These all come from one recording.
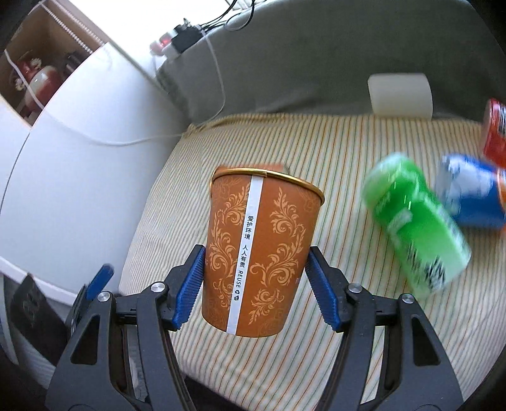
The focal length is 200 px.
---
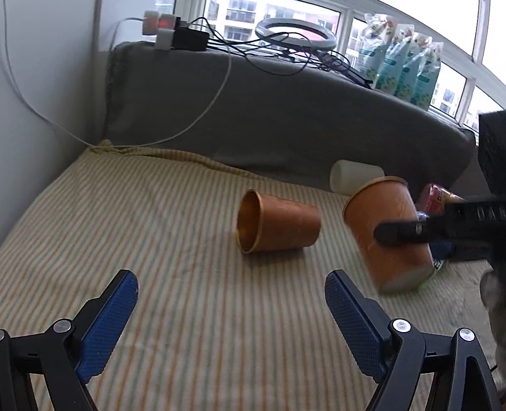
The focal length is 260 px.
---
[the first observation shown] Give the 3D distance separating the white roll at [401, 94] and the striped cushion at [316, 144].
Around 0.15 meters.

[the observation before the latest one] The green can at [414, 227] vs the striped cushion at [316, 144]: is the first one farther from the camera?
no

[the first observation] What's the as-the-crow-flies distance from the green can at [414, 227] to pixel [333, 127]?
roughly 0.21 meters

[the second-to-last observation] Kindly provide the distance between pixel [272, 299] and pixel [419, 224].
Roughly 0.12 meters.

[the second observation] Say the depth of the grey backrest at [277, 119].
Somewhere near 0.45 meters.

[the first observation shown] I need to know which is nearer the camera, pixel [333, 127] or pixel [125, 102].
Pixel [333, 127], I think.

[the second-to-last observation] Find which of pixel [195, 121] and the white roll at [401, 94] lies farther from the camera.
Probably pixel [195, 121].

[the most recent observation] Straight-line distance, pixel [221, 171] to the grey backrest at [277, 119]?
It's about 0.14 meters.

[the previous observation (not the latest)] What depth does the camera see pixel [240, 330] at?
Roughly 0.08 meters from the viewpoint.

